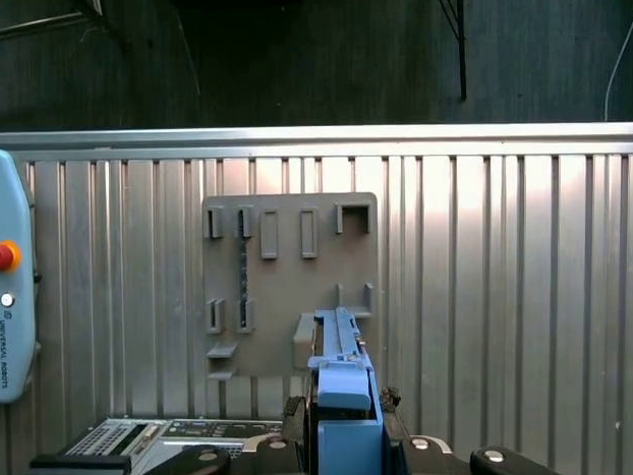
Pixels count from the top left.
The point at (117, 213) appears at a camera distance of 486 mm.
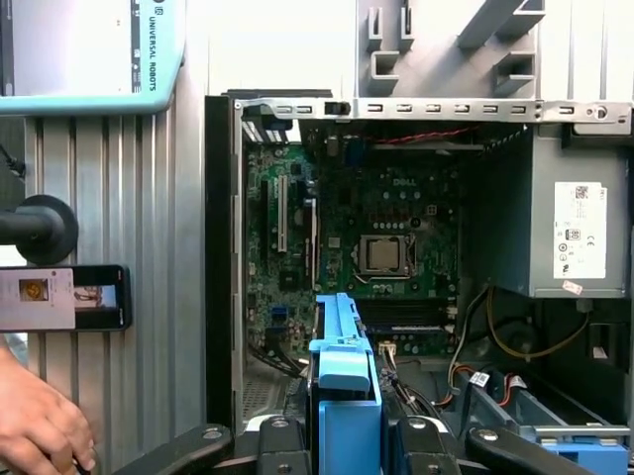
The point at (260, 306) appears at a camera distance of 452 mm.
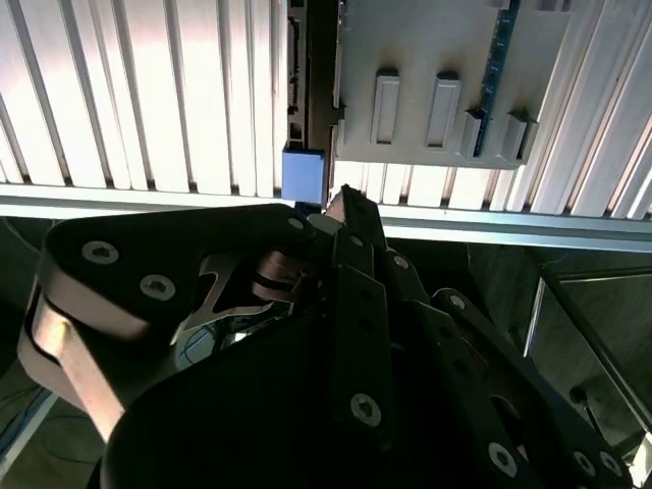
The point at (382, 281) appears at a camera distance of 117 mm.
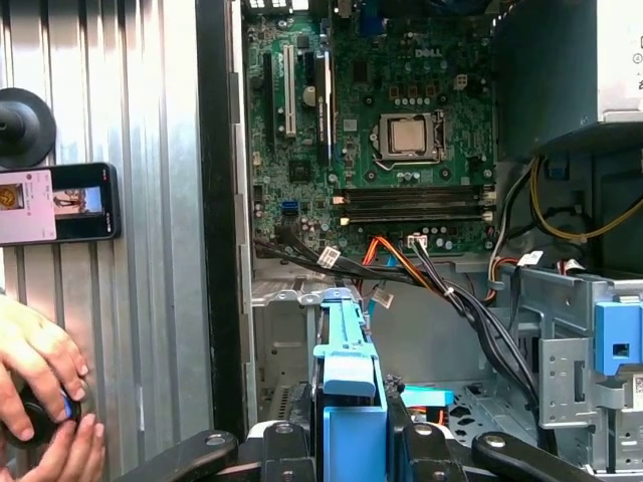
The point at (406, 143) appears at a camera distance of 395 mm.
